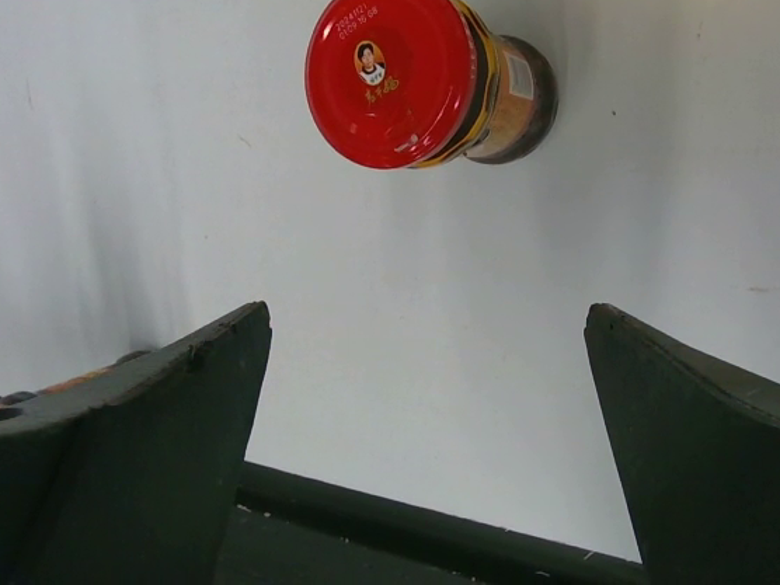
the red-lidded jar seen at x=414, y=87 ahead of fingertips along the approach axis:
8 centimeters
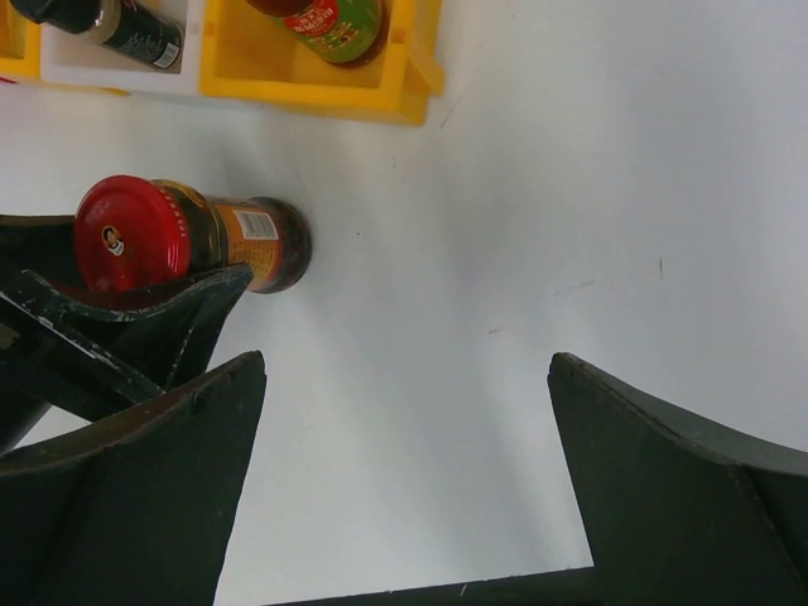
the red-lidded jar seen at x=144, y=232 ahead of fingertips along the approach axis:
8 centimeters
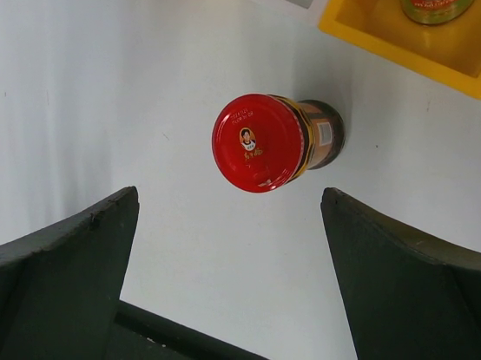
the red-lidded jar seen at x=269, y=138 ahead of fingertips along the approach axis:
6 centimeters
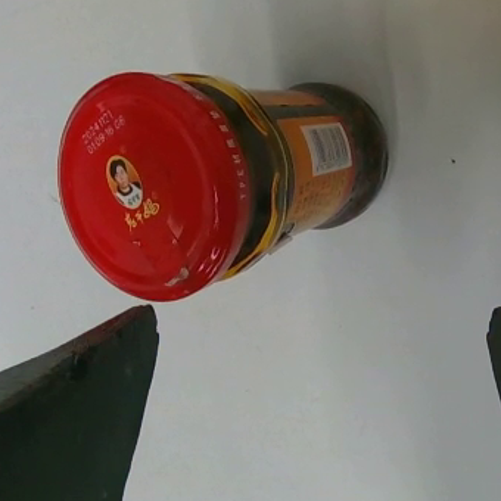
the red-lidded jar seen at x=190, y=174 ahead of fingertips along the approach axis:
3 centimeters
